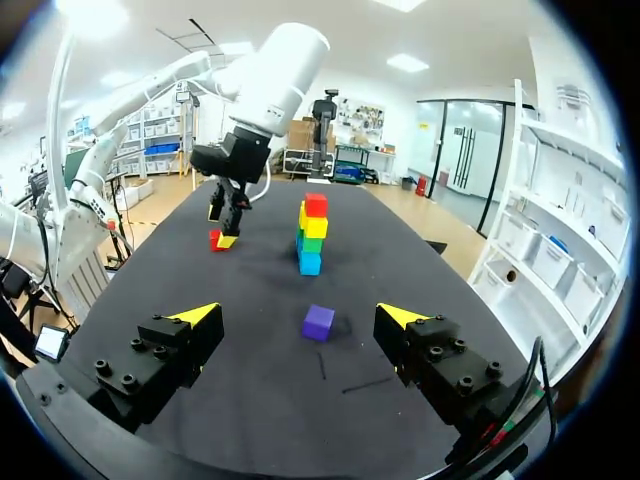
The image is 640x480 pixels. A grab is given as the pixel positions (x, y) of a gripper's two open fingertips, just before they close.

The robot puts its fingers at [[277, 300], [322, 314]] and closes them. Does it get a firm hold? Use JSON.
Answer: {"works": false, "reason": "finger_hits_object"}

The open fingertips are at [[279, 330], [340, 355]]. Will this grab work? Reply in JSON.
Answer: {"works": false, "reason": "misses"}

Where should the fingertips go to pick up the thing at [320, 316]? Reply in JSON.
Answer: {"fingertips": [[297, 320], [338, 333]]}

